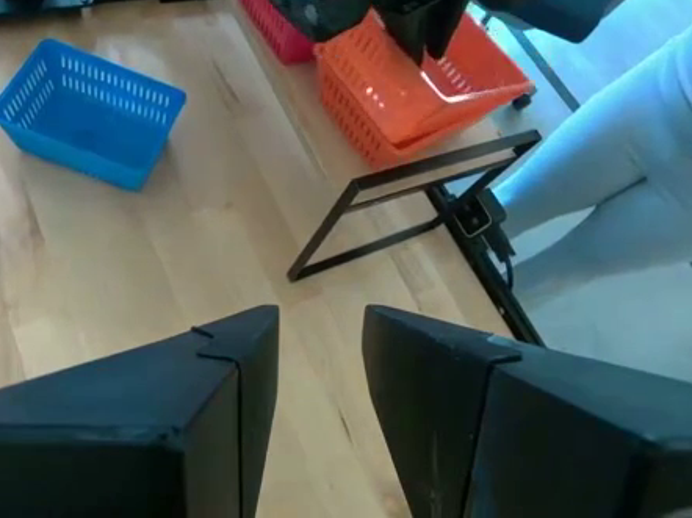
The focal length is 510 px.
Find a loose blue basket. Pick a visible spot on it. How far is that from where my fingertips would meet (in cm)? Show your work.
Where the fingertips would meet: at (323, 333), depth ≈ 11.0 cm
Loose blue basket: at (86, 108), depth ≈ 55.7 cm
Ahead = object depth - fingertip depth = 55.7 - 11.0 = 44.7 cm
Right of the fingertips ≈ -21.9 cm
Down from the fingertips ≈ -16.9 cm
Straight-line distance = √(ahead² + right² + down²) = √(44.7² + (-21.9)² + (-16.9)²) = 52.6 cm
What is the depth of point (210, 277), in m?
0.511
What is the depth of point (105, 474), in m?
0.036
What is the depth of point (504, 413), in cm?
5.7
